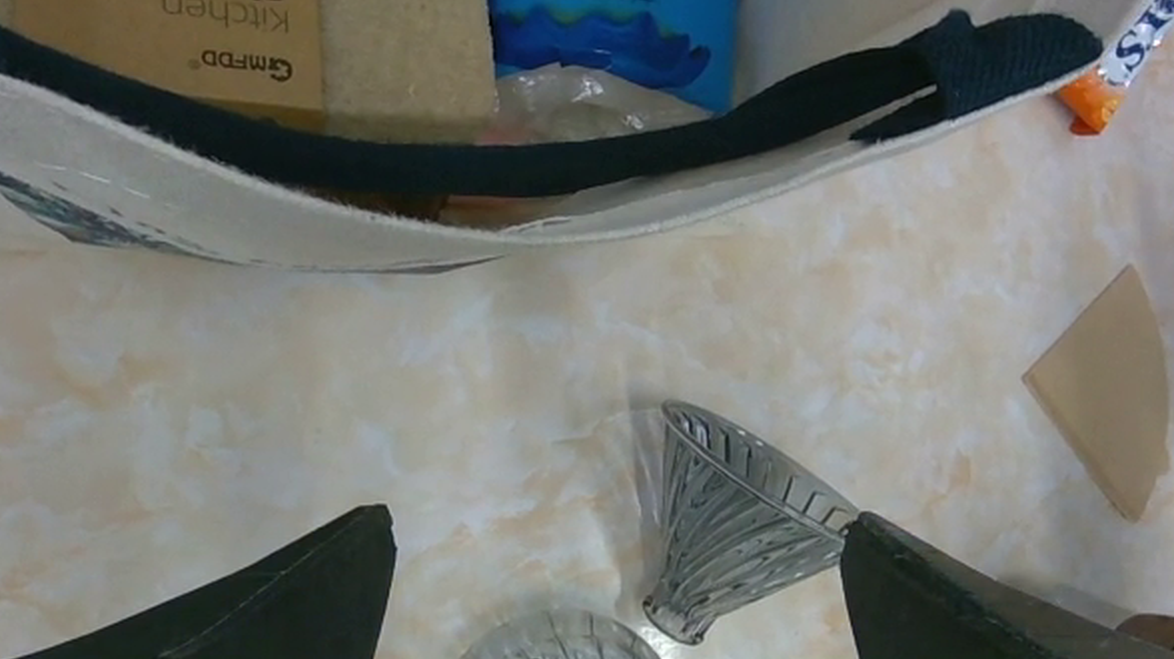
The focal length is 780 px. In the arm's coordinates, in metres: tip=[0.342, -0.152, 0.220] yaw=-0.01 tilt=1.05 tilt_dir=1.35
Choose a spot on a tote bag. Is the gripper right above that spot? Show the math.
Tote bag: pixel (873, 52)
Where the gripper would land: (459, 539)
Gap right in the picture ≈ 0.048 m
Gap up in the picture ≈ 0.095 m
Picture right, in the arm's axes = (cos(yaw), sin(yaw)) = (cos(-0.01), sin(-0.01)) = (1.000, -0.010)
Picture up, in the arm's axes = (-sin(yaw), cos(yaw)) = (0.010, 1.000)
Move = gap right * picture right + gap up * picture up = 0.048 * (1.000, -0.010) + 0.095 * (0.010, 1.000) = (0.049, 0.095) m
Goal = tip + move = (0.342, -0.152) + (0.049, 0.095) = (0.391, -0.057) m
Length of the move = sqrt(0.049^2 + 0.095^2) = 0.107 m
Lined up (within 0.02 m)? 0.107 >= 0.02, so no
